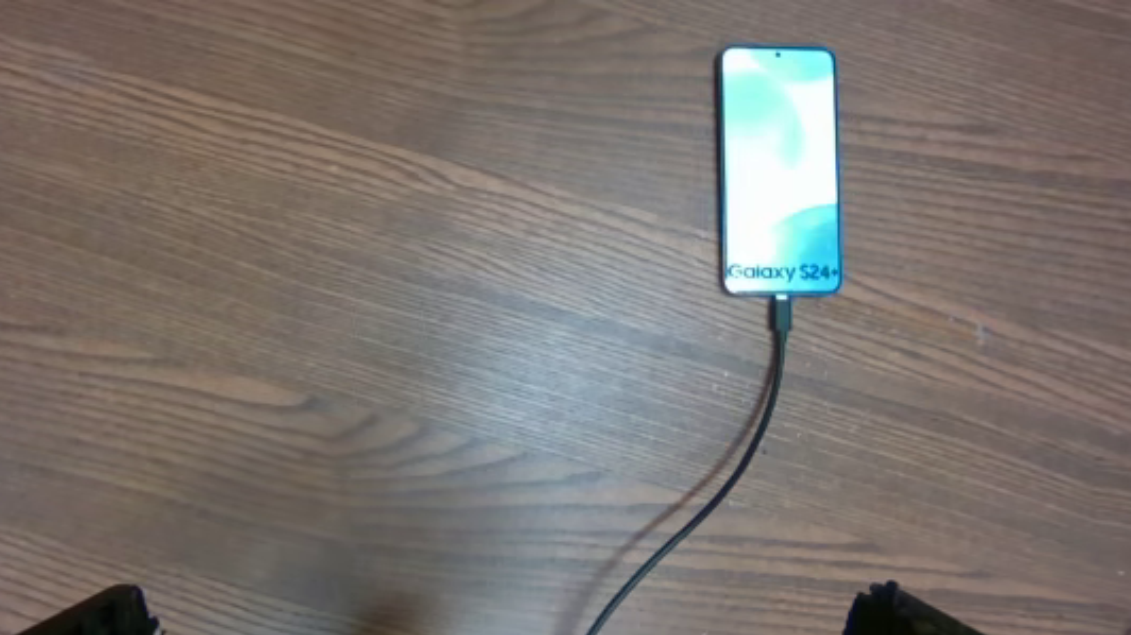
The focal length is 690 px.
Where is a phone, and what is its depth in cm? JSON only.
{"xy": [777, 81], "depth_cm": 42.8}
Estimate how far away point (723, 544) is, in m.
0.42
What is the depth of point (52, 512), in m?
0.40
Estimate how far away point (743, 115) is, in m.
0.43
